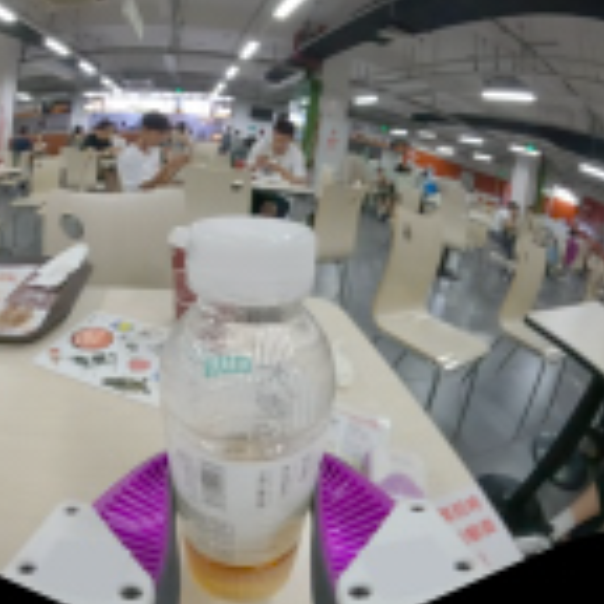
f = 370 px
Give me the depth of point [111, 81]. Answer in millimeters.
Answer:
5979 millimeters
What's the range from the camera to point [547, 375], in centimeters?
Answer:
237.2 centimeters
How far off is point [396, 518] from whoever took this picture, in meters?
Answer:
0.092 meters
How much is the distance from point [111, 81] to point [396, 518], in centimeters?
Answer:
855.8 centimeters
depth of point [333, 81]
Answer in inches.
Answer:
254.7 inches
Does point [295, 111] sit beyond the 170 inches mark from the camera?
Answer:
yep
